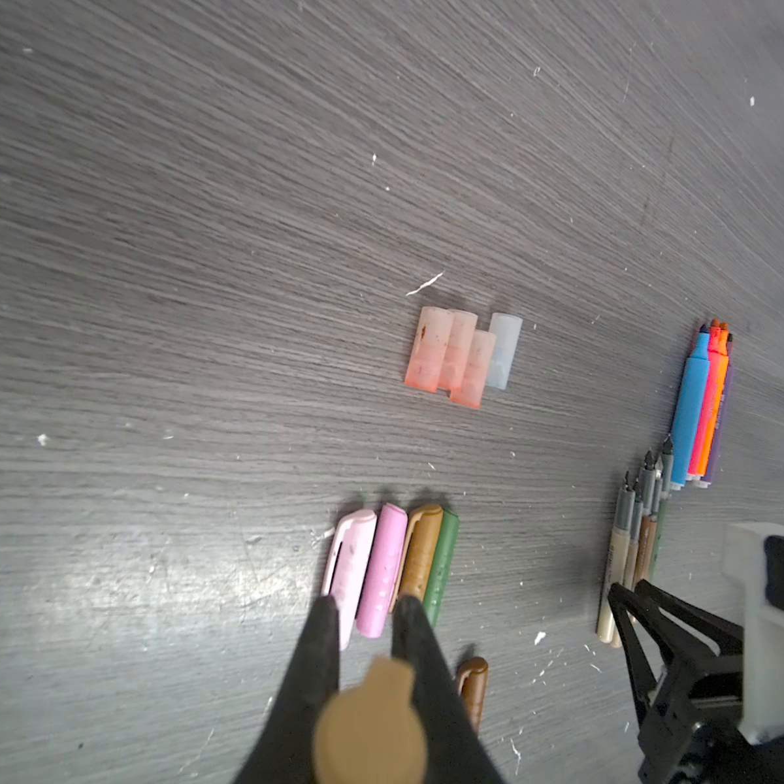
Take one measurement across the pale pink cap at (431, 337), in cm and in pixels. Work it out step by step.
Actual size: about 3.5 cm
Opposite edges: (419, 388), (439, 308)
Size in pixels = sqrt((439 - 419)^2 + (388 - 308)^2) = 82 px
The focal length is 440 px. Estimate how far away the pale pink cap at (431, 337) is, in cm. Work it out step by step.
Distance from the camera = focal length * actual size / size in pixels = 440 * 3.5 / 82 = 18.8 cm
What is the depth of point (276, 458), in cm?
18.2
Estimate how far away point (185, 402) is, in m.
0.161
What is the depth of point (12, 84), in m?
0.126
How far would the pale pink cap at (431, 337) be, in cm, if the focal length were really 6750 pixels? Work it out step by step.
Distance from the camera = focal length * actual size / size in pixels = 6750 * 3.5 / 82 = 288.1 cm
